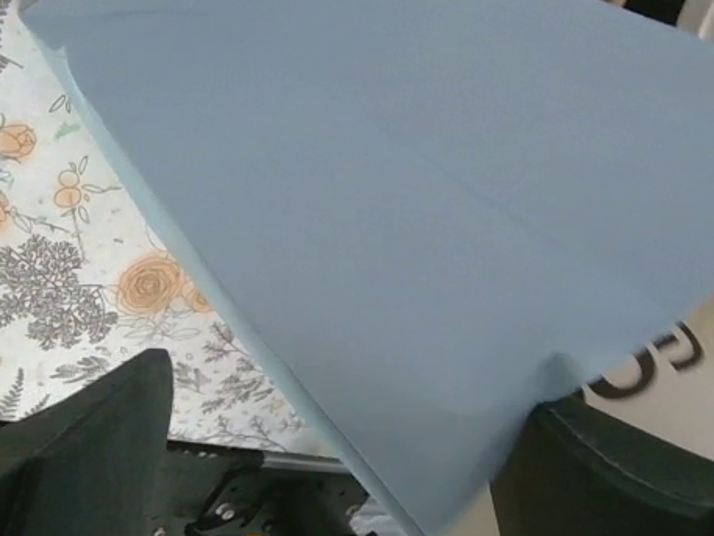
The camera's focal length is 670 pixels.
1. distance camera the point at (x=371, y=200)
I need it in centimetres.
14.8
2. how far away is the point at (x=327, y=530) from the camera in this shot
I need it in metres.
0.550
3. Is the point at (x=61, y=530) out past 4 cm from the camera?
Yes
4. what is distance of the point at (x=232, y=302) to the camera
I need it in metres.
0.145
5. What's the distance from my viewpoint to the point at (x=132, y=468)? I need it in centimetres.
11.4
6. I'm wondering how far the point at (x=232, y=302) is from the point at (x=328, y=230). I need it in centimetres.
2.6
